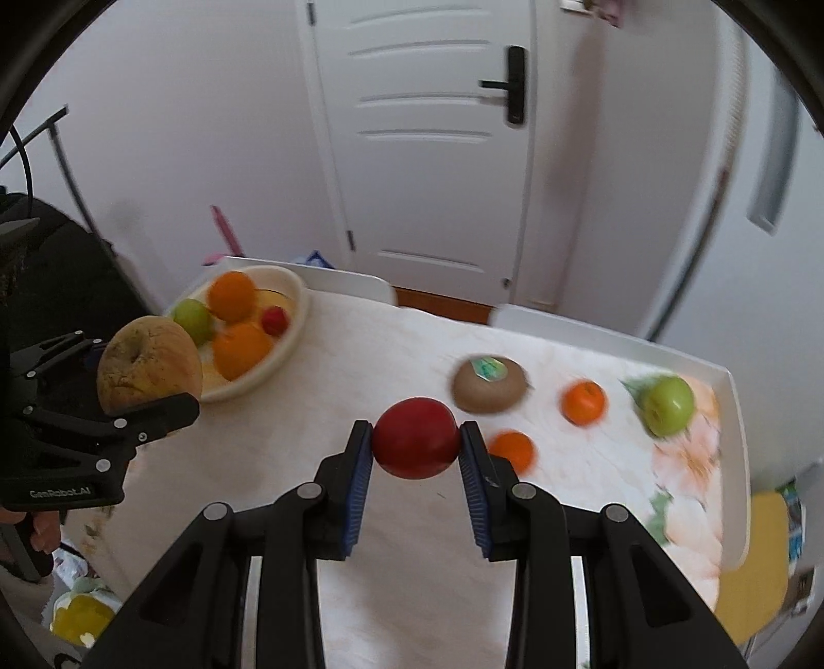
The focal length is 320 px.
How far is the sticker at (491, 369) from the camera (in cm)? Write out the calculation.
Actual size: about 2.6 cm
Opposite edges: (473, 369), (507, 369)
Size in the image = 507 - 473 = 34 px
Depth = focal length * actual size / size in the image = 320 * 2.6 / 34 = 24.5 cm
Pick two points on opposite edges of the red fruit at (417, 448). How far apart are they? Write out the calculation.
Actual size: about 3.0 cm
Opposite edges: (402, 401), (427, 477)
Size in the image = sqrt((427 - 402)^2 + (477 - 401)^2) = 80 px
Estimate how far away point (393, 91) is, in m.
0.80
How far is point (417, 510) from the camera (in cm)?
20.2
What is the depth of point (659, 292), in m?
0.27
